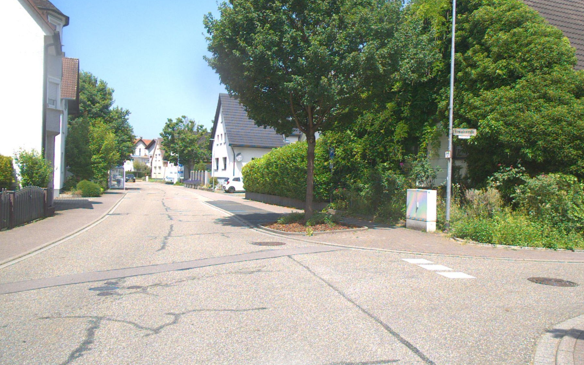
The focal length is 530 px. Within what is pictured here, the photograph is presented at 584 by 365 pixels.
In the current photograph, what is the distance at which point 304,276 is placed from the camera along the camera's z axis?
8237 millimetres

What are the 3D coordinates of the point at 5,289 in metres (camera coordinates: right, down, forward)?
(-3.99, 1.42, 7.41)

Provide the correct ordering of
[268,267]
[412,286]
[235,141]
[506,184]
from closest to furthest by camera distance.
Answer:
[412,286] < [268,267] < [506,184] < [235,141]

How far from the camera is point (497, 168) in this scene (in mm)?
15604

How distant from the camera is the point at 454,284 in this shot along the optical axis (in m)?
7.87

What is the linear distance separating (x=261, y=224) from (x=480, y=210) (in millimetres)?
6354

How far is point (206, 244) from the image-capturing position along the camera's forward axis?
11947mm

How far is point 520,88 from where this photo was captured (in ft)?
47.0

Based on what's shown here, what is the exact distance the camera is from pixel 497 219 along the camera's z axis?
13050 mm

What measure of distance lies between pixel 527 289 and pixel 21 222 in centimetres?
1416

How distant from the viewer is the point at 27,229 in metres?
14.5

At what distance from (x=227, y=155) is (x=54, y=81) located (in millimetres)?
30212

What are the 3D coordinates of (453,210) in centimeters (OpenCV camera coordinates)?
(473, 79, 1531)

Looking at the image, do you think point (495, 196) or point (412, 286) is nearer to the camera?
point (412, 286)

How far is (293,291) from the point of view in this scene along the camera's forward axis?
7223mm

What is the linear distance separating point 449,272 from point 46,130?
16.9m

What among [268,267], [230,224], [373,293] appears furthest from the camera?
[230,224]

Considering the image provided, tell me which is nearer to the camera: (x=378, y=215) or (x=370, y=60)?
(x=370, y=60)

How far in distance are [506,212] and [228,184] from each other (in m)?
37.4

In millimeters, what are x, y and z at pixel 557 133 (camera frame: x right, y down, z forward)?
(7022, -1235, 13697)

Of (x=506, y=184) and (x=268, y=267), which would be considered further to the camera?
(x=506, y=184)

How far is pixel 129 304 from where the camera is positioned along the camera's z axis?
6422 mm

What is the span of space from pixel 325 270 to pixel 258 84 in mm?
9761
